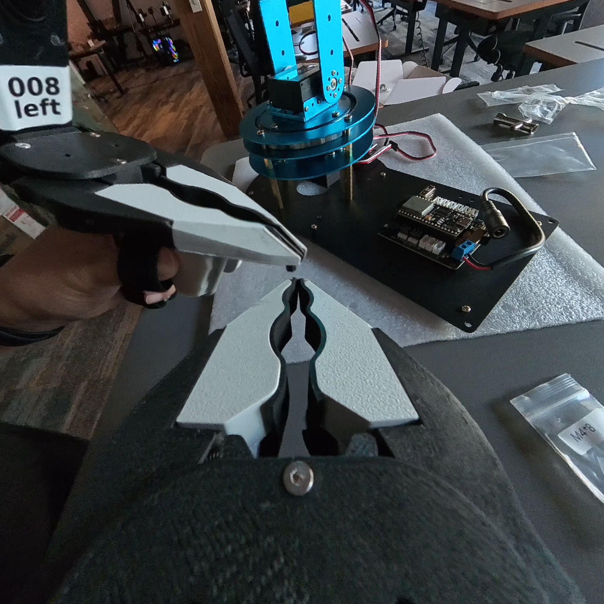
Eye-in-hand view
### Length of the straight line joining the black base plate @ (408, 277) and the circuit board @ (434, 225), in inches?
approximately 1.7 inches

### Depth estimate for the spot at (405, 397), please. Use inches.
approximately 2.8 inches

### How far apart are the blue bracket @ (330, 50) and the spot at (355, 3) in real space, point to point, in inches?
approximately 250.2 inches

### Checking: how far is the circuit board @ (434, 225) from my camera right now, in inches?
approximately 7.5 inches

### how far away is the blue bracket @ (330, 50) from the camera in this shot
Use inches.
approximately 7.2 inches

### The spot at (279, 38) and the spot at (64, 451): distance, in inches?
approximately 14.0 inches

